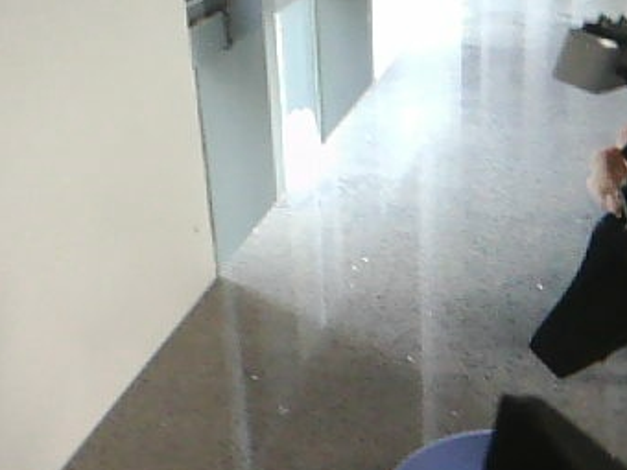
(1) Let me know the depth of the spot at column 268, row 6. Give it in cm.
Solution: 165.7cm.
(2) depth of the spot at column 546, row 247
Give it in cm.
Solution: 92.2cm.
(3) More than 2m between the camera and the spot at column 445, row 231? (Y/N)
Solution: N.
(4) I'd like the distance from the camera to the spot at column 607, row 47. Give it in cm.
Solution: 41.9cm.
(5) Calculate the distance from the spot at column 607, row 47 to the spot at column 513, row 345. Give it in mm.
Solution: 388mm.
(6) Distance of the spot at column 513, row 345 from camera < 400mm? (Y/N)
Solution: N.
